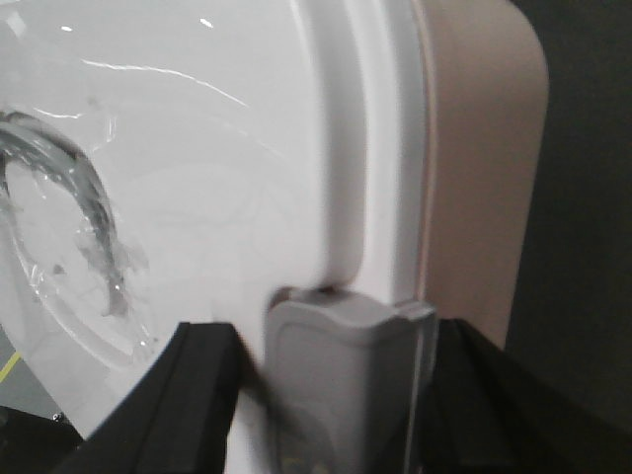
- Estimate the distance from the camera to the surface at (362, 132).
- 8.2cm
- Given the surface at (123, 285) and the surface at (240, 84), return the one farther from the camera.
- the surface at (123, 285)
- What's the distance to the surface at (472, 239) from the camera position?
- 9.8cm
- How far is it from the surface at (453, 343) over to the surface at (528, 117)?
- 4.7cm
- Straight-line distance, the surface at (240, 84) to the surface at (362, 132)?
- 2.6cm
- So how far away from us is the surface at (528, 117) in this picture?
- 9.7cm
- Find out if the surface at (453, 343) is farther than 20cm from the camera
True or false?
- false
- Let me know the depth of the surface at (178, 56).
- 10.0cm
